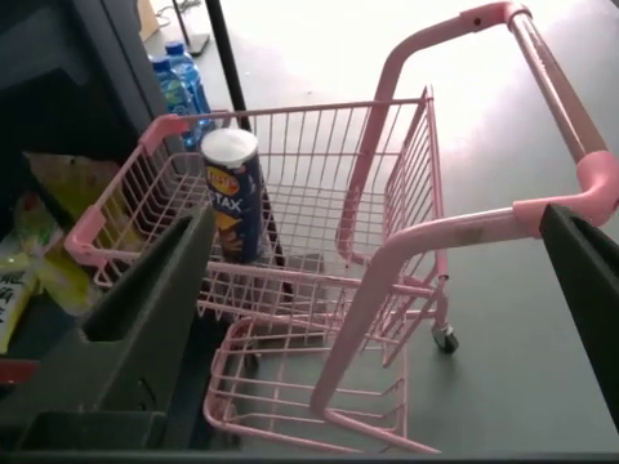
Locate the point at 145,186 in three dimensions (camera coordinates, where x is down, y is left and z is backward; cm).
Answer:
(-7.5, 26.8, -71.6)

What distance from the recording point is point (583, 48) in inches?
87.00

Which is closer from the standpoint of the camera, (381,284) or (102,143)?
(381,284)

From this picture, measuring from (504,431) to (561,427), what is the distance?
0.462 feet

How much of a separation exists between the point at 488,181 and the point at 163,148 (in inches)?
51.89

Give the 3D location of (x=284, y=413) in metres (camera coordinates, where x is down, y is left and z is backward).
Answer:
(0.435, 0.059, -1.018)

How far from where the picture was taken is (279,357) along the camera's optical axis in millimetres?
1153

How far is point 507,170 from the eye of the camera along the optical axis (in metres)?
1.67

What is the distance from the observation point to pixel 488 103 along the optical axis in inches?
77.51

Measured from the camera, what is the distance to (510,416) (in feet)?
3.40

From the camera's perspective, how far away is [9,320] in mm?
707

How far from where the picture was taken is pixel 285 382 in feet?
3.59

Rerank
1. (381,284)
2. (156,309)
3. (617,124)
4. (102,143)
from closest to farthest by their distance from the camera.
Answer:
(156,309) → (381,284) → (102,143) → (617,124)

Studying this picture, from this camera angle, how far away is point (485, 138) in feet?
5.92

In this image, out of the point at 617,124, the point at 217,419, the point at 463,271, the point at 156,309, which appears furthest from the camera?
the point at 617,124

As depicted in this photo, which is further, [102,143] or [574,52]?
[574,52]

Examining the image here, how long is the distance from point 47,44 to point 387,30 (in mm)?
2392

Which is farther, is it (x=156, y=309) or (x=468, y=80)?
(x=468, y=80)

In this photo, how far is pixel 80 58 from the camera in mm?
599

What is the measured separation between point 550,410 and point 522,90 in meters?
1.57

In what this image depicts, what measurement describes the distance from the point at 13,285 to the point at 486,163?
1607mm

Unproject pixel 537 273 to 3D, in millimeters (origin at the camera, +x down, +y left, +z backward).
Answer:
(133, -714, -1275)

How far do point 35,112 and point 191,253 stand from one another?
0.72m
